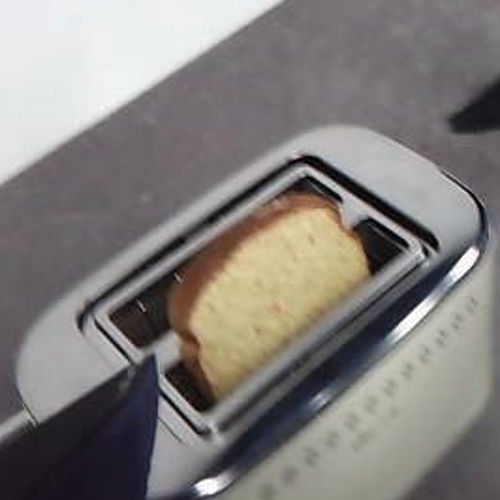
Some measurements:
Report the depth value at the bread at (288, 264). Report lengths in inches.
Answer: 16.3 in
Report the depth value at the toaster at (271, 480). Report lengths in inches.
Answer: 15.7 in
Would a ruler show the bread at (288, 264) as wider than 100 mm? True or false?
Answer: false
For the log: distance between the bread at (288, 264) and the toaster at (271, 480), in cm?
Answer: 10.1 cm
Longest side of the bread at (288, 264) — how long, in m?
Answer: 0.099 m
